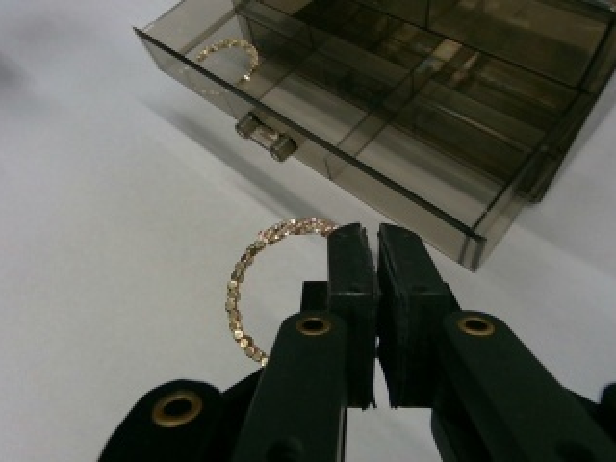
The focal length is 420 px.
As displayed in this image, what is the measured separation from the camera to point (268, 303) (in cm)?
21.0

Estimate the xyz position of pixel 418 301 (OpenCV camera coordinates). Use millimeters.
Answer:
(20, 12, 73)

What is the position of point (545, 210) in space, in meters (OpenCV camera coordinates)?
(0.126, -0.011, 0.213)

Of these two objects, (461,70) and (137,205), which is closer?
(461,70)

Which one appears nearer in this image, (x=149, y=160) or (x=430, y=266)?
(x=430, y=266)

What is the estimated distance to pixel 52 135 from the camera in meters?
0.303

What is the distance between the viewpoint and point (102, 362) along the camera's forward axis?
207 millimetres

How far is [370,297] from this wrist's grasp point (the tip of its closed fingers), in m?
0.038

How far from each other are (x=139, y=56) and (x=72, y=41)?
0.244ft

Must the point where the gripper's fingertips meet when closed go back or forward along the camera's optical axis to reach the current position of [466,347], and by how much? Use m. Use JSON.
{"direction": "back", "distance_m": 0.050}

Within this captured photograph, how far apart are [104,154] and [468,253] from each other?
0.789 ft

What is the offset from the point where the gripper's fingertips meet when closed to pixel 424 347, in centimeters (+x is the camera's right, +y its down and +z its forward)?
(0.5, 1.5, -3.7)

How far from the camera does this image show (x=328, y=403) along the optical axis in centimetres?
5.3

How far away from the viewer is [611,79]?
0.146 meters

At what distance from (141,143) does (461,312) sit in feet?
0.868

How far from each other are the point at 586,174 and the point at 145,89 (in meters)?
0.298

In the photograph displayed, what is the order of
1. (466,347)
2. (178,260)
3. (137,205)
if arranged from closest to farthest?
(466,347), (178,260), (137,205)

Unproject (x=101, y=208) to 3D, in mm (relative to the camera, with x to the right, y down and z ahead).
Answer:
(-124, -13, 259)

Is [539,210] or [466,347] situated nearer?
[466,347]

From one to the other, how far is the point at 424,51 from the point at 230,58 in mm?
157

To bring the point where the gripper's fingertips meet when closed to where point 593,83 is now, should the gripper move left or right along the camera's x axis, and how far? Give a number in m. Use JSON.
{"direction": "right", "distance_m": 0.092}

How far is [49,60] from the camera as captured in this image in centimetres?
35.4

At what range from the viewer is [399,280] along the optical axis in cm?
7.8

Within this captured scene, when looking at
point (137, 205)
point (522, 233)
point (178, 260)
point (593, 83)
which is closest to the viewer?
point (593, 83)

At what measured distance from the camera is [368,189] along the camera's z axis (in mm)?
179

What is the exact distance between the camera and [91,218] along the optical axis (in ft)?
0.842

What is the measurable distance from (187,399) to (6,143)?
0.325 meters
